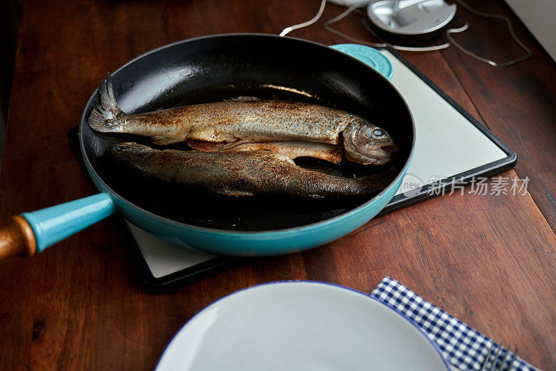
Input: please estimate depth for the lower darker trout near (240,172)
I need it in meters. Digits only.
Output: 0.625
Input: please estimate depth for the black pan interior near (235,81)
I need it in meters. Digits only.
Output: 0.755
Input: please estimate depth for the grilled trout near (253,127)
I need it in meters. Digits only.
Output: 0.673
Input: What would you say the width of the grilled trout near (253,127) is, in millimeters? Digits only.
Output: 43
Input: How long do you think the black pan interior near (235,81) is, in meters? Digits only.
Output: 0.312
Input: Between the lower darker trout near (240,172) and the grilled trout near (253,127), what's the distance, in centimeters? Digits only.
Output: 6.4
